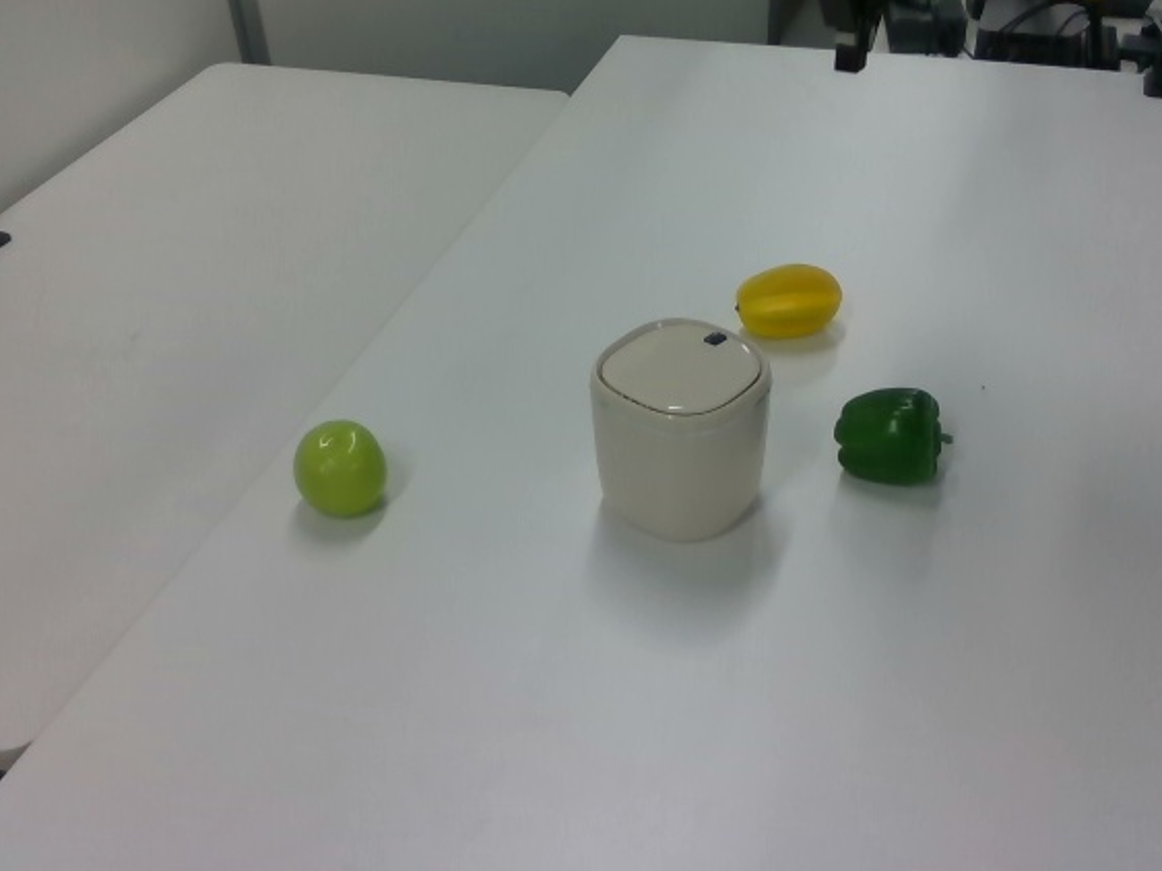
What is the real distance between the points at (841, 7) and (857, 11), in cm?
2.1
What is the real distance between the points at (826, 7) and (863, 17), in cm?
4.1
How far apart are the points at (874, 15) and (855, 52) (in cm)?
3.3
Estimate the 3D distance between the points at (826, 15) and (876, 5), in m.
0.057
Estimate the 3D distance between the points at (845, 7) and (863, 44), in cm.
6.2
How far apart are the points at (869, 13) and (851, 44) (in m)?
0.030
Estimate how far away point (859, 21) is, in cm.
100.8
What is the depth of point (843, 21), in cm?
100.8
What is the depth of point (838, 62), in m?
1.046
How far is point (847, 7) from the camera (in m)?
0.985
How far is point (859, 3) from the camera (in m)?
1.010
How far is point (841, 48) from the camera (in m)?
1.039
